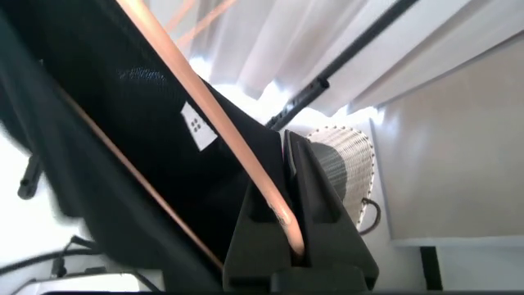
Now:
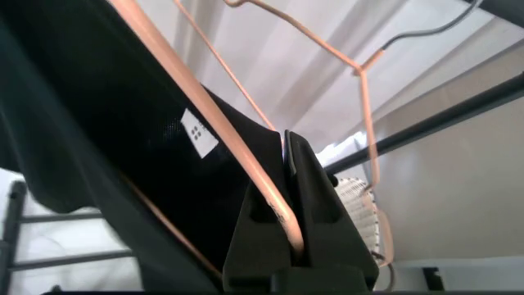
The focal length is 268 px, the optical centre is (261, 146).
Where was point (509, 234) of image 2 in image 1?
[512, 214]
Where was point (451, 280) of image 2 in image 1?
[448, 265]
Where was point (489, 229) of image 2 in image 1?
[491, 209]
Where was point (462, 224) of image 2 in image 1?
[465, 203]
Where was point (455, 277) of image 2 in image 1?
[452, 261]
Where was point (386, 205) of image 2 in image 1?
[391, 184]
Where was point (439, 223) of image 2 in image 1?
[442, 202]
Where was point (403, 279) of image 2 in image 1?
[398, 258]
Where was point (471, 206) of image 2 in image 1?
[477, 185]
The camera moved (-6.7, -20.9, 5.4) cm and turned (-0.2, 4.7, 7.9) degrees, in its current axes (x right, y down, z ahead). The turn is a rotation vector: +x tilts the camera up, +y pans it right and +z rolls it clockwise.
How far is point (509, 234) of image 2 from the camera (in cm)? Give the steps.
Match in image 1: (512, 214)
Lens distortion: small
Corrected for the turn = (512, 214) rotated by (0.2, -4.7, -7.9) degrees = (480, 177)
Shift in y = 177 - 234 = -57 px
Pixels from centre = 177 - 146 = 31 px
Depth = (focal length * move down - pixels from centre * move ahead) / shift = (268 * (-20.9) - 31 * 5.4) / (-57) = (-5601.2 - 167.4) / (-57) = -5768.6 / (-57) = 101.2 cm
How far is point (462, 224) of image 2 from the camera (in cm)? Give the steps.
Match in image 1: (465, 203)
Lens distortion: small
Corrected for the turn = (465, 203) rotated by (0.2, -4.7, -7.9) degrees = (438, 173)
Shift in y = 173 - 224 = -51 px
Pixels from centre = 173 - 146 = 27 px
Depth = (focal length * move down - pixels from centre * move ahead) / shift = (268 * (-20.9) - 27 * 5.4) / (-51) = (-5601.2 - 145.8) / (-51) = -5747 / (-51) = 112.7 cm
